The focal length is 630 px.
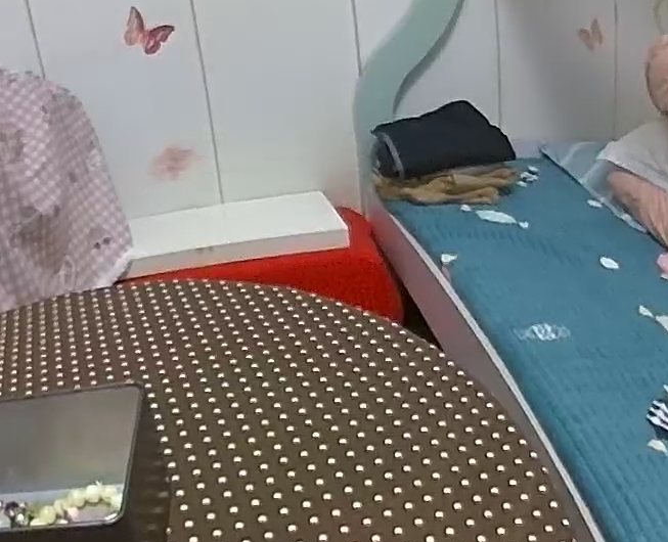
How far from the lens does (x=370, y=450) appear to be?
1.131ft

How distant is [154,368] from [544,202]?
130.5 centimetres

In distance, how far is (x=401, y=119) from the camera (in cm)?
162.3

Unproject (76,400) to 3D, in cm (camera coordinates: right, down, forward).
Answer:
(-12.6, 6.2, 28.8)

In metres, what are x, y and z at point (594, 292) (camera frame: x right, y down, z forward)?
(0.497, 0.014, 1.132)

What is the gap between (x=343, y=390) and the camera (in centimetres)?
39.6

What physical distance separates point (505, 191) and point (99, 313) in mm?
1277

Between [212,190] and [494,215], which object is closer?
[494,215]

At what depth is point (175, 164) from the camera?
1663 mm

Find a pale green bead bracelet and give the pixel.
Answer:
[77, 502]

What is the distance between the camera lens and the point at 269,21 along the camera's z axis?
1.561 m

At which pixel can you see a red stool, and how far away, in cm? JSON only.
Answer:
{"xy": [328, 266], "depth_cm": 147.0}

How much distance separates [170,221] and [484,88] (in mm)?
952

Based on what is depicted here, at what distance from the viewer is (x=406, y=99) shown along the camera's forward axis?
66.45 inches

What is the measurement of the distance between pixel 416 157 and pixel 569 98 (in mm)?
638

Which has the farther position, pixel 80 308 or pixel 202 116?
pixel 202 116

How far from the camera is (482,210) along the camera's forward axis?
1476 mm

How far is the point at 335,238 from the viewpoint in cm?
149.5
